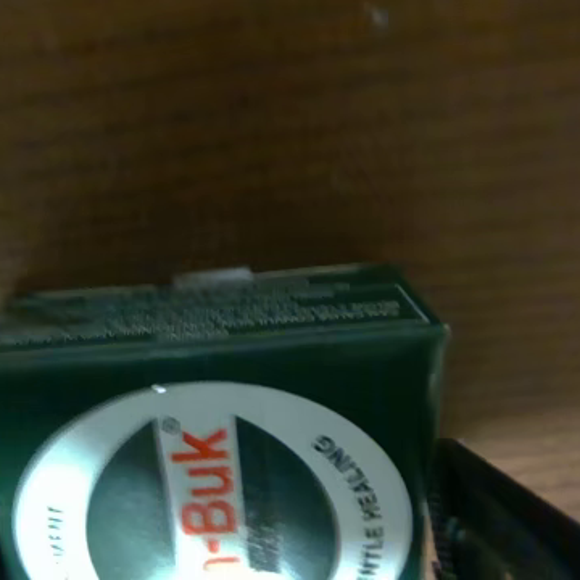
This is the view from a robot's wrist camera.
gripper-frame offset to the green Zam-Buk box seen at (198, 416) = Left 0.3 cm / up 3.1 cm / back 2.1 cm.
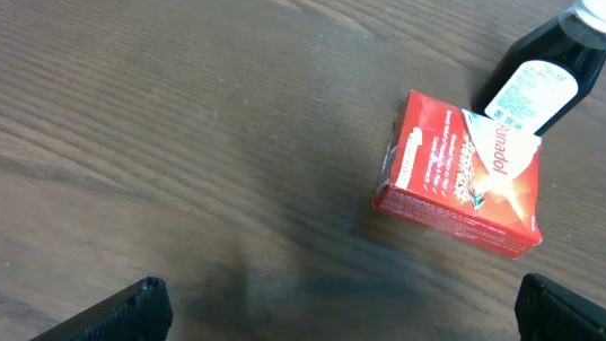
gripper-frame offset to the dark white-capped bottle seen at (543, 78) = Right 12.2 cm / up 2.5 cm / forward 14.1 cm.
